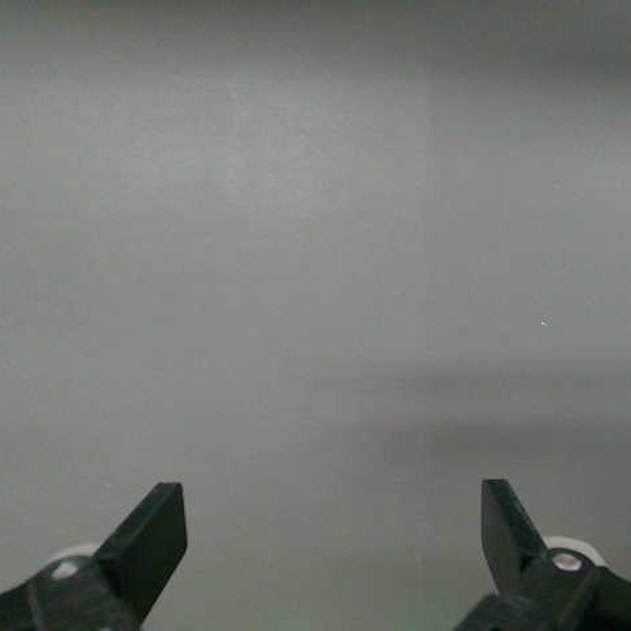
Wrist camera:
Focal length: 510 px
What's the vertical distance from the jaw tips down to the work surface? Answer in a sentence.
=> I'd estimate 423 millimetres.
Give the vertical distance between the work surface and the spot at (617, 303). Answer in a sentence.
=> It's 0 millimetres up.
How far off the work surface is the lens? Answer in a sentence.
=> The camera is at 575 millimetres.
